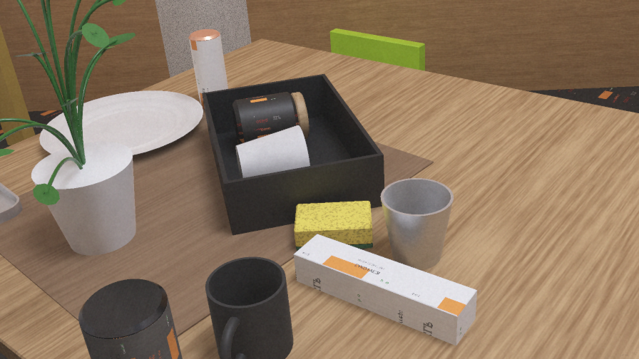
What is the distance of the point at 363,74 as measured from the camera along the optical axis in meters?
1.27

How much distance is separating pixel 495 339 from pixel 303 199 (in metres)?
0.29

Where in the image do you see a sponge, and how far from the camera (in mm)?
[334,223], 777 mm

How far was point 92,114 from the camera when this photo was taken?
1168 mm

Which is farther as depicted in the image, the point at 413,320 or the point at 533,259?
the point at 533,259

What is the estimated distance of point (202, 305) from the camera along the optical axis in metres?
0.71

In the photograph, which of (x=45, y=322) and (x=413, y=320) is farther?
(x=45, y=322)

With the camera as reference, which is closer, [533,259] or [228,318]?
[228,318]

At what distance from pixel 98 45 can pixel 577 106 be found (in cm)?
79.2

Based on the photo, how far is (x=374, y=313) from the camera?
27.06 inches

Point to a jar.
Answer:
(269, 115)

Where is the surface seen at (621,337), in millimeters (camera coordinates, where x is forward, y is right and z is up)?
(632, 289, -152)

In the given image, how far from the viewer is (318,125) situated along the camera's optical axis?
3.529 feet

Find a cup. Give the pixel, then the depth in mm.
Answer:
[273,153], 852 mm

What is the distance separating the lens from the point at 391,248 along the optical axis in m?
0.76

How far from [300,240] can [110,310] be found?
0.28 metres

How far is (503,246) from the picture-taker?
76.9 cm

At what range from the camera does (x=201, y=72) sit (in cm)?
112.6

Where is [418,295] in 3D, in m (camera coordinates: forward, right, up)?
(0.647, 0.097, -0.114)

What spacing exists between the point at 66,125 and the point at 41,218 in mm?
283
